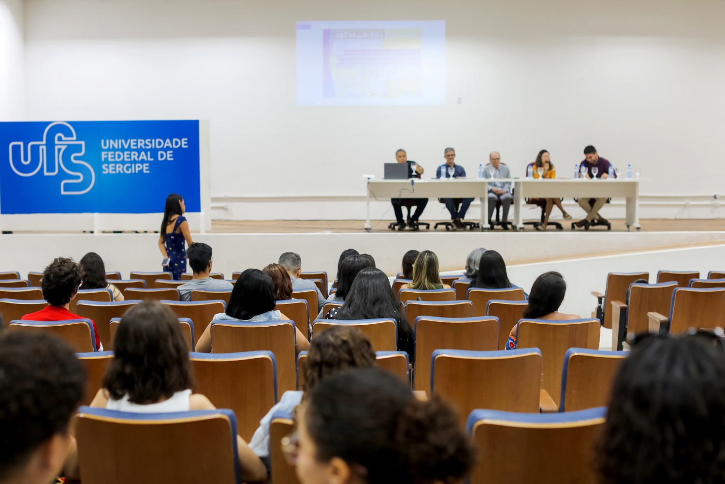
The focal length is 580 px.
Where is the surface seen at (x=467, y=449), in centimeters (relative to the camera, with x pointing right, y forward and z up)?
(17, 92, -33)

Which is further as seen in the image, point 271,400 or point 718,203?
point 718,203

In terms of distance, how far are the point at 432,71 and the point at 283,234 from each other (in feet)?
16.4

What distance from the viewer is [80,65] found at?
10.7m

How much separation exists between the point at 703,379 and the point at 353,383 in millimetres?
553

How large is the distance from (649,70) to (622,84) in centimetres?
55

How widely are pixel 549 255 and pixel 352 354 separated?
6094mm

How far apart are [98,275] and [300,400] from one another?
3.21 m

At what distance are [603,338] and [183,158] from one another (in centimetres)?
516

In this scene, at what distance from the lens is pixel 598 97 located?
10617mm

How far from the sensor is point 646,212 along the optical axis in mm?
10719

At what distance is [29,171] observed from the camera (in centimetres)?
727

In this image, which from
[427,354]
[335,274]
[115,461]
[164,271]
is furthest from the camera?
[335,274]

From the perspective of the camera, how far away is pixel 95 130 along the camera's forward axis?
7176 mm

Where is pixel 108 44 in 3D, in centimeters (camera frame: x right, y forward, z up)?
(-470, 1066, 364)

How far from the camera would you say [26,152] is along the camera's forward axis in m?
7.25

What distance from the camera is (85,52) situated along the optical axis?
10695mm

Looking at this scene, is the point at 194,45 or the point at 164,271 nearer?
the point at 164,271

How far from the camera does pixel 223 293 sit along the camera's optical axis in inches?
152

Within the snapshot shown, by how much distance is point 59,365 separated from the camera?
961mm

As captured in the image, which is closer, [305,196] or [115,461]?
[115,461]

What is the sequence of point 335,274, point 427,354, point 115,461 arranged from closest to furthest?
point 115,461 < point 427,354 < point 335,274

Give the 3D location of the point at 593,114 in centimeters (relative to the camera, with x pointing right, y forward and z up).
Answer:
(424, 1061, 233)
